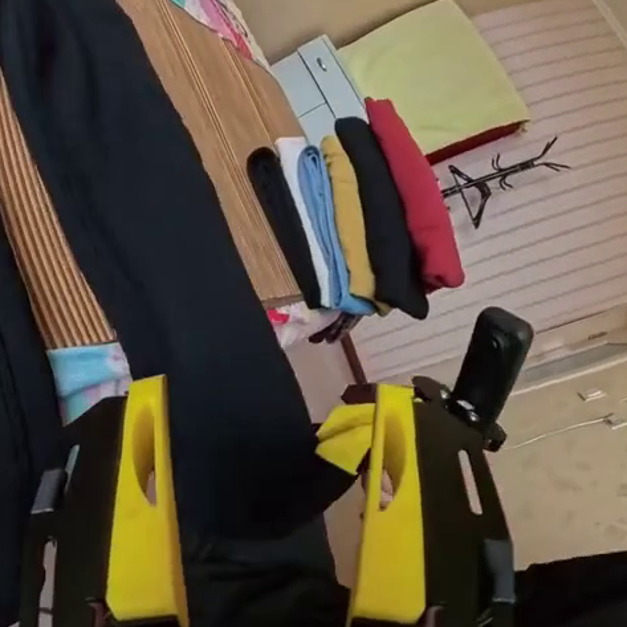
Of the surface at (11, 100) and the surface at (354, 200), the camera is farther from the surface at (354, 200).
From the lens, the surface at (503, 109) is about 1812 millimetres away.
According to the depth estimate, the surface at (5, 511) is 136 millimetres from the camera.
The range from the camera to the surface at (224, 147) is 602 millimetres.
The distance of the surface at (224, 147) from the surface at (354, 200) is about 239 millimetres.
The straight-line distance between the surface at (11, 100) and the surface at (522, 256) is 2501 millimetres.
